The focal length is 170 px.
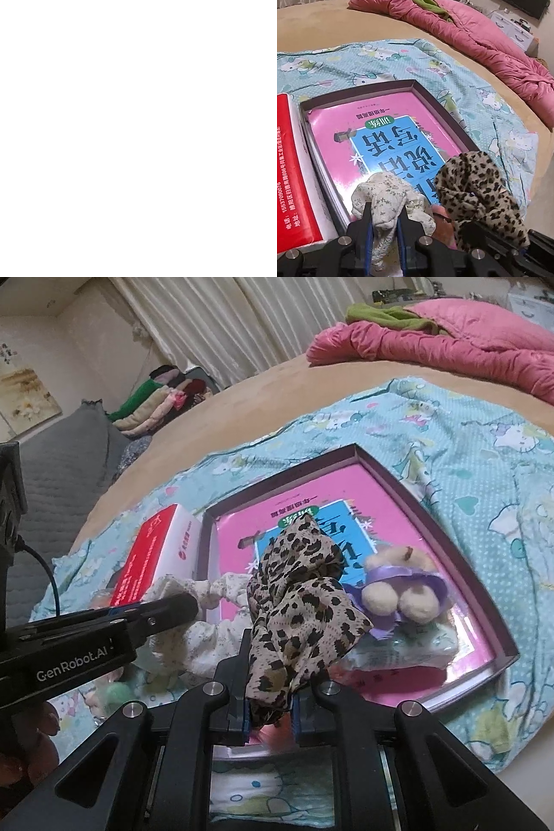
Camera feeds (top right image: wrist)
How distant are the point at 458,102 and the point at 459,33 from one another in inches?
18.97

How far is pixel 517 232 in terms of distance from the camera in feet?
0.328

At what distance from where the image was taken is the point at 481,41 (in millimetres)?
627

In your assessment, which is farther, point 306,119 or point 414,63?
point 414,63

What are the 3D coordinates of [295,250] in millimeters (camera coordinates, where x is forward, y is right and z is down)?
(52, -54, 51)

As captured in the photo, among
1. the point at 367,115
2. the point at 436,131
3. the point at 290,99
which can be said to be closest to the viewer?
the point at 290,99

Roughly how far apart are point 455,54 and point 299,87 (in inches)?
22.74

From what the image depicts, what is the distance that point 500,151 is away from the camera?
32.6 centimetres

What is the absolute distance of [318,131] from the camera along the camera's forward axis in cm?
21.8

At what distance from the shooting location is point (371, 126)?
259 mm

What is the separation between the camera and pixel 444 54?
1.692 feet

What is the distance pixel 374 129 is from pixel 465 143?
151 millimetres

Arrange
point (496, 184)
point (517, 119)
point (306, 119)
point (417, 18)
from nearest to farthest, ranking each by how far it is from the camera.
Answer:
point (496, 184) → point (306, 119) → point (517, 119) → point (417, 18)

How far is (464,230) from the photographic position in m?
0.123

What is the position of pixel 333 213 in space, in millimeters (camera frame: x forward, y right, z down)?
(154, -86, 78)

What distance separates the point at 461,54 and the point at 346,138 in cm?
63.1

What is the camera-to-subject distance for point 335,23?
564mm

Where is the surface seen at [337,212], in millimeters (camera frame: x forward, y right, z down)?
(163, -85, 80)

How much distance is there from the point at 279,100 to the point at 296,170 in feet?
0.332

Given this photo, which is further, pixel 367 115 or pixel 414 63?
pixel 414 63

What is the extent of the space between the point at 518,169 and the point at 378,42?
0.529 m

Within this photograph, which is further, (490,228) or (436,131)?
(436,131)

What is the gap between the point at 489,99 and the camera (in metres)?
0.443
